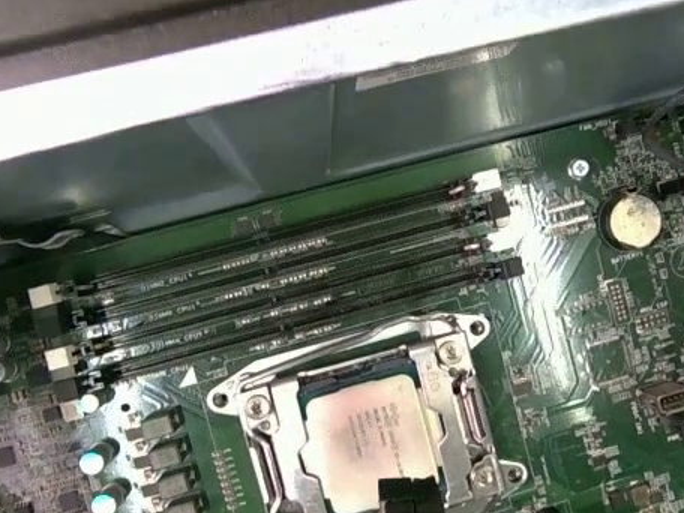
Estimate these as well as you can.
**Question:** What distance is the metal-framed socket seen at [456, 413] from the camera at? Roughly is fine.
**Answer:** Approximately 8in

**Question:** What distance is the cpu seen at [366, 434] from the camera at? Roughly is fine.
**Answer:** Approximately 8in

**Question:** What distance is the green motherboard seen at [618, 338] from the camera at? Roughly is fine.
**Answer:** Approximately 8in

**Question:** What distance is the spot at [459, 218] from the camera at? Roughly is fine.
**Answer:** Approximately 8in

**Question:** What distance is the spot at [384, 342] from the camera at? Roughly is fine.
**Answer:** Approximately 8in

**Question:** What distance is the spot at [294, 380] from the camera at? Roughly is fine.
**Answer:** Approximately 8in

